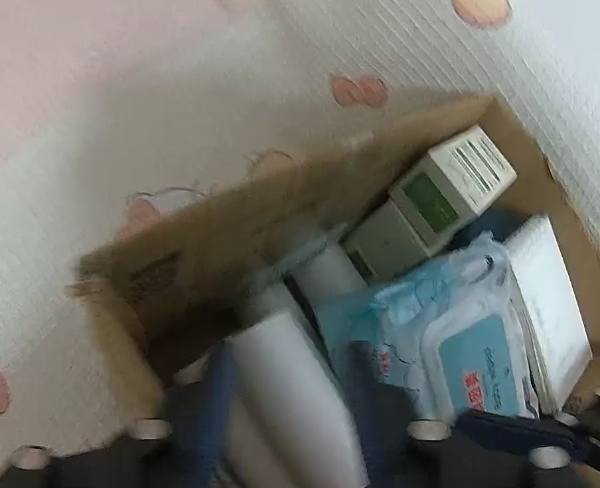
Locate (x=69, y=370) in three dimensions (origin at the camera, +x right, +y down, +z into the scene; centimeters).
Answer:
(-16.8, 9.2, 25.4)

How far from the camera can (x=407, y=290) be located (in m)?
0.21

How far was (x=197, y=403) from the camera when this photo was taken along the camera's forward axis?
0.297ft

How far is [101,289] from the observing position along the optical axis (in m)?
0.12

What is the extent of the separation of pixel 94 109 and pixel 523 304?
38.0 centimetres

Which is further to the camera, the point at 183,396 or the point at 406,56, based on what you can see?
the point at 406,56

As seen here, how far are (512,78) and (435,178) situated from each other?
11.6cm

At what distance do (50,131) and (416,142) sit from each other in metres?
0.30

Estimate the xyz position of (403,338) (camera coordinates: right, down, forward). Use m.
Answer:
(0.054, 0.049, 0.202)

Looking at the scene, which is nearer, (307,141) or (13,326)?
(13,326)

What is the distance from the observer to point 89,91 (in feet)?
1.06

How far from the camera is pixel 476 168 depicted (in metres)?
0.25

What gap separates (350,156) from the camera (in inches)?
7.22

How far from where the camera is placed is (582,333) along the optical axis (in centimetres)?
26.3

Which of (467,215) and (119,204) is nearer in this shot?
(467,215)

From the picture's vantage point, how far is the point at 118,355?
107 millimetres
